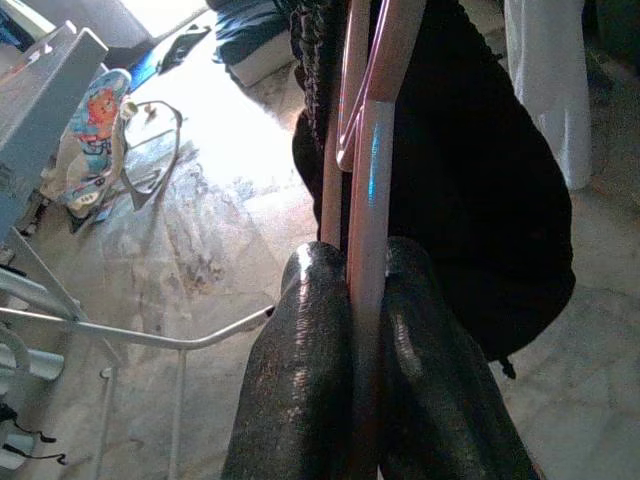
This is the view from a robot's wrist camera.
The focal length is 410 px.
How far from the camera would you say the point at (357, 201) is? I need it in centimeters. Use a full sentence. From the lens, the point at (357, 201) is about 7.2cm away.
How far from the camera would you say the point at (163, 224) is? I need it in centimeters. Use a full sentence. From the lens, the point at (163, 224) is about 153.8cm away.
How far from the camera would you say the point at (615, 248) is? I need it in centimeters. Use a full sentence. From the lens, the point at (615, 248) is about 84.0cm away.
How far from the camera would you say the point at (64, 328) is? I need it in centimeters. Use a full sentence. From the lens, the point at (64, 328) is about 83.2cm away.
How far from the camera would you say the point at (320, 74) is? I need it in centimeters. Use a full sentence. From the lens, the point at (320, 74) is about 14.1cm away.
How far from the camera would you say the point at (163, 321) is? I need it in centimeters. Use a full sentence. From the lens, the point at (163, 321) is about 122.3cm away.
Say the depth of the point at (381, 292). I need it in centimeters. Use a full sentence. Measured from the camera, the point at (381, 292) is 6.8cm away.
